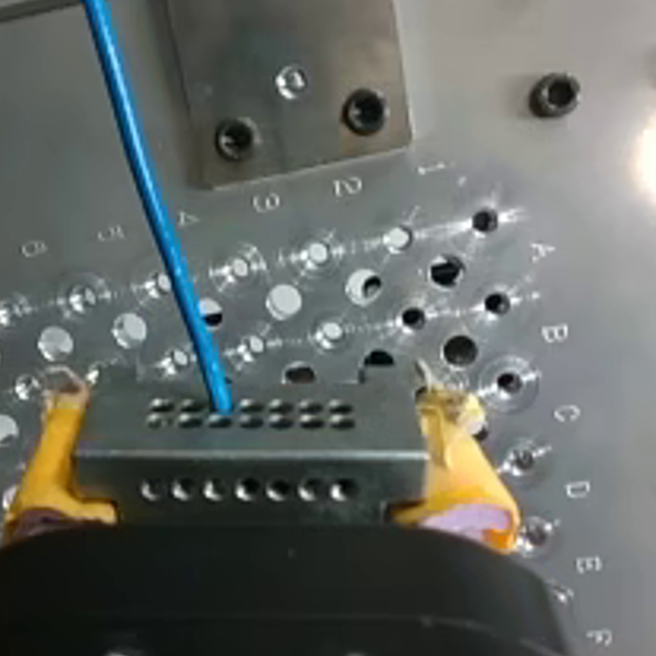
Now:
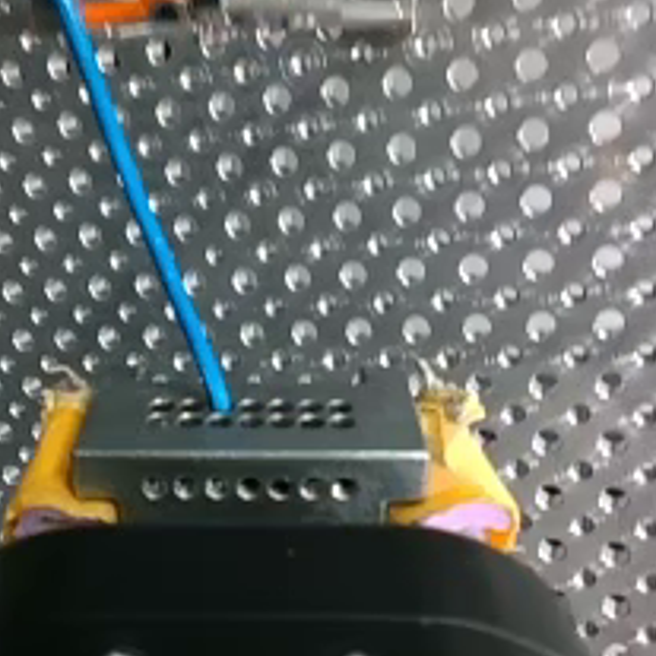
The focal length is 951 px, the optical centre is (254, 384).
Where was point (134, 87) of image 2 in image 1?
out of view
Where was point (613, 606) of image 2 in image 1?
out of view
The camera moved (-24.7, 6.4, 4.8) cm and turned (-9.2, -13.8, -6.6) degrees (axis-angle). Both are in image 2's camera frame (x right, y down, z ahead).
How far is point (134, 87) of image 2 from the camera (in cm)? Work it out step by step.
Match in image 1: out of view, so can't triangulate
Depth ≈ 34.3 cm
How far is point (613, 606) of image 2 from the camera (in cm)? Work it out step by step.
Match in image 1: out of view, so can't triangulate
Depth ≈ 35.3 cm
